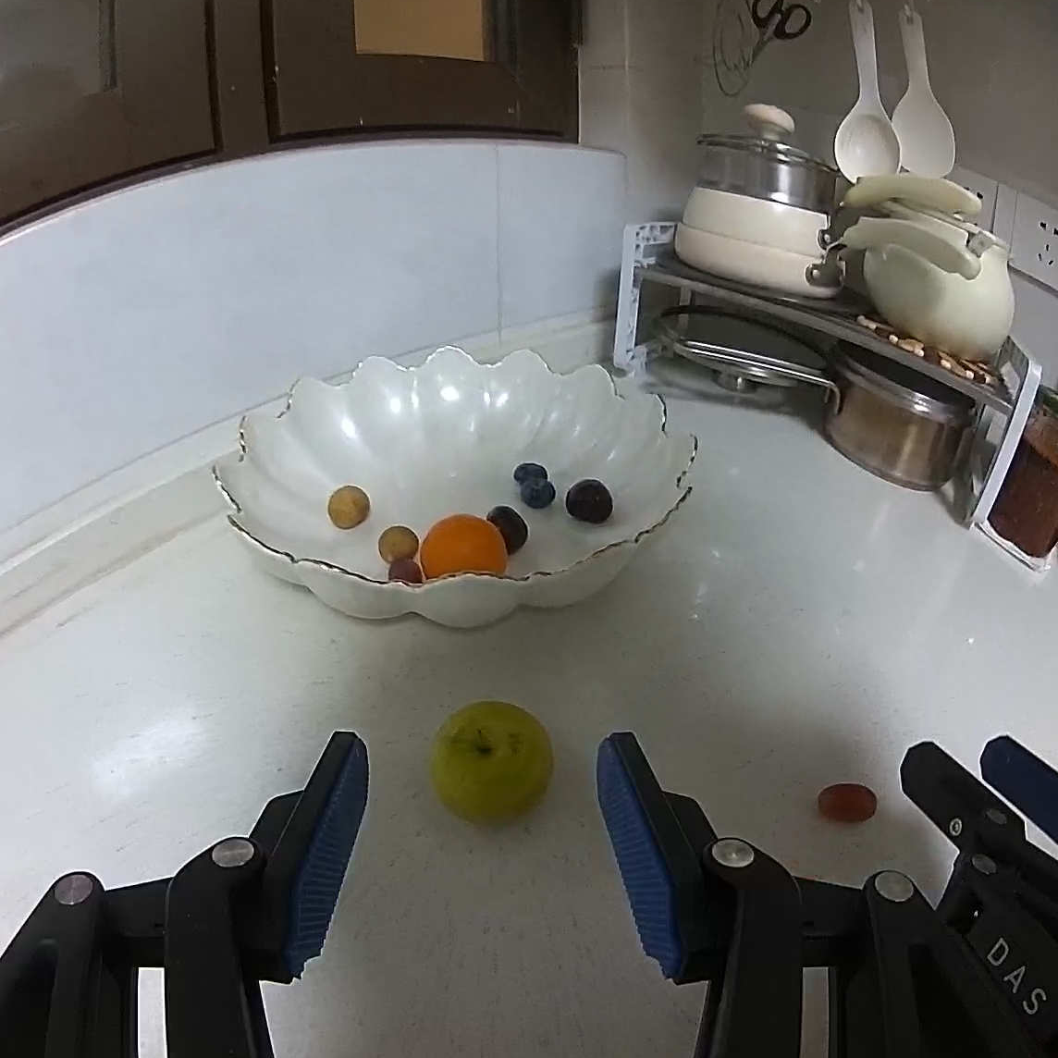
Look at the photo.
### How wide must the gripper open to fit around the green apple?
0.046 meters.

### Of the corner rack and the green apple, which is a longer way from the camera?
The corner rack.

### the depth at the small red tomato?
0.205 meters.

### Tell me how far into the scene the white scalloped bowl sits, measured from the camera.
0.381 meters.

